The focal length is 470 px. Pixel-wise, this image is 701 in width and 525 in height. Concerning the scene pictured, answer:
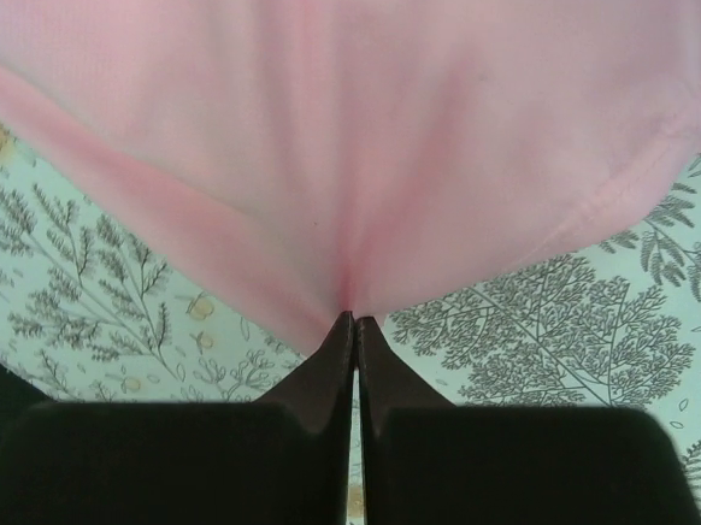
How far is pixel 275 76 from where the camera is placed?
17.4cm

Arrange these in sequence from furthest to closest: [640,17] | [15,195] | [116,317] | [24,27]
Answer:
[116,317] → [15,195] → [24,27] → [640,17]

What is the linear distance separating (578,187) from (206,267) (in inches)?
6.13

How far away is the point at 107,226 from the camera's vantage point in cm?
21.2

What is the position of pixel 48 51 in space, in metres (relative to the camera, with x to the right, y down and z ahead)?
(-0.113, -0.079, 0.177)

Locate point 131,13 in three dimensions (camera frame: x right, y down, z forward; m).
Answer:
(-0.079, -0.090, 0.171)

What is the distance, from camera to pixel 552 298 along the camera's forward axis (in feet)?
0.653

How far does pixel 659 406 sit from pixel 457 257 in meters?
0.125

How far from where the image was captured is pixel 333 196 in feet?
0.622

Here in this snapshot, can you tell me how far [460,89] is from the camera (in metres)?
0.169

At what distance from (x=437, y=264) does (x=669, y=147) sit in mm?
94

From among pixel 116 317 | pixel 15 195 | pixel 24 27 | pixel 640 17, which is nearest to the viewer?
pixel 640 17

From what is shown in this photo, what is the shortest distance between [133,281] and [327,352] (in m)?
0.151

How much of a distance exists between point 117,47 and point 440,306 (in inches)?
6.44

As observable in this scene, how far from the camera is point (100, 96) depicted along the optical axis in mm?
181

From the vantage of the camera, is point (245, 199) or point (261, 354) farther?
point (261, 354)

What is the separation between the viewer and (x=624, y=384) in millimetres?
213

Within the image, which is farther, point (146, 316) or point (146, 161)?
point (146, 316)

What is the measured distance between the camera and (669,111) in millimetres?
162

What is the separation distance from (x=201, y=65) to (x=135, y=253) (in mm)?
91

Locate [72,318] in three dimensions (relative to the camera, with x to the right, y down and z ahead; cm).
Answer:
(-13.9, 2.8, 23.8)

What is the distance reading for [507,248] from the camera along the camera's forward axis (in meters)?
0.187

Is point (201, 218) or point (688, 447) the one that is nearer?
point (201, 218)
